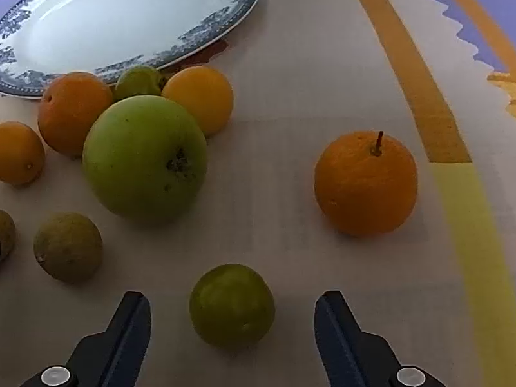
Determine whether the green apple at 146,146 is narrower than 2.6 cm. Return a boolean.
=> False
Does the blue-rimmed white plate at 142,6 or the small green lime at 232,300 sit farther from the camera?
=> The blue-rimmed white plate.
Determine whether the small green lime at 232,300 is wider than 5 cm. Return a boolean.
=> False
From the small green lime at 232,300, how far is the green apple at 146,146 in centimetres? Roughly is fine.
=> 6 cm.
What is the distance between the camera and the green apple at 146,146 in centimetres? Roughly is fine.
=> 13 cm.
